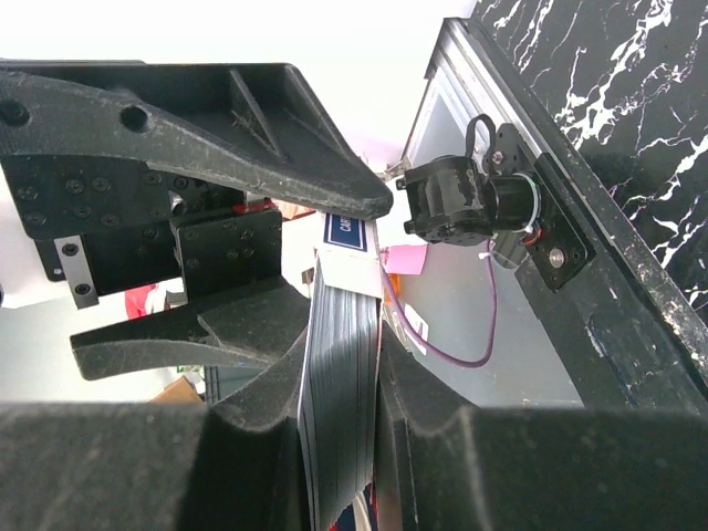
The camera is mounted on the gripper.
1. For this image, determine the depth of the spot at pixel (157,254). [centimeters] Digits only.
20.0
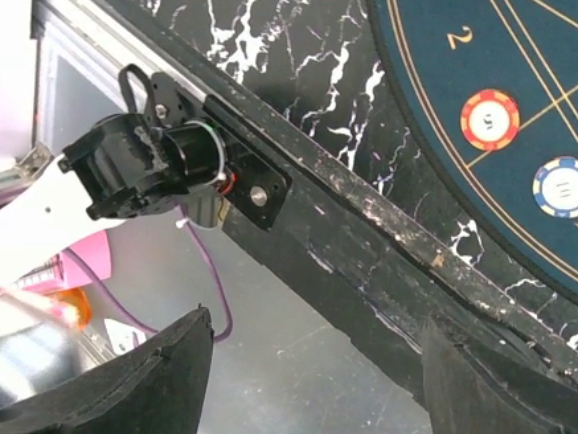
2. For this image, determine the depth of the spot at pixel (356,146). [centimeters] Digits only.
44.2
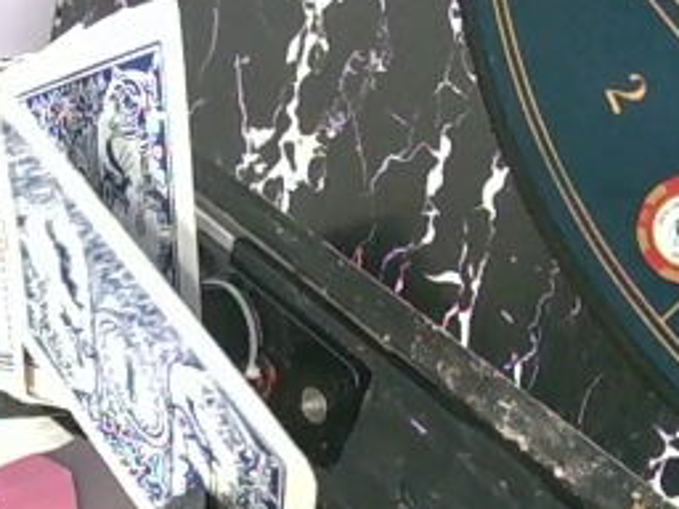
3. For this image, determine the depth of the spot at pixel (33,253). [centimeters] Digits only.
19.3
